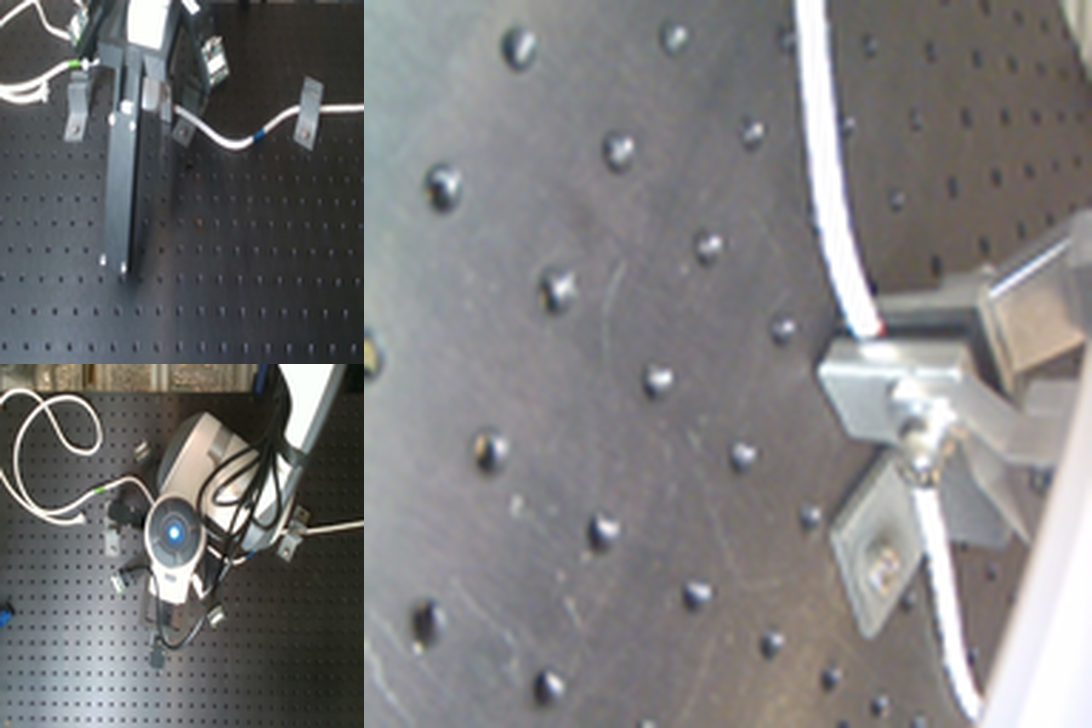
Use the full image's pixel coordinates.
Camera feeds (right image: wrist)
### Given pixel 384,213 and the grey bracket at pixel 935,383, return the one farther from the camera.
the grey bracket at pixel 935,383

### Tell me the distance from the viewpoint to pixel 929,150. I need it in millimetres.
176 mm

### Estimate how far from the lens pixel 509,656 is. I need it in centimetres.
9.5 cm

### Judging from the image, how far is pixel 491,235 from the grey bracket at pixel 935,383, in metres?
0.086 m

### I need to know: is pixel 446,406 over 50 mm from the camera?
yes

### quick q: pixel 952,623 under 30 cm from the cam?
yes

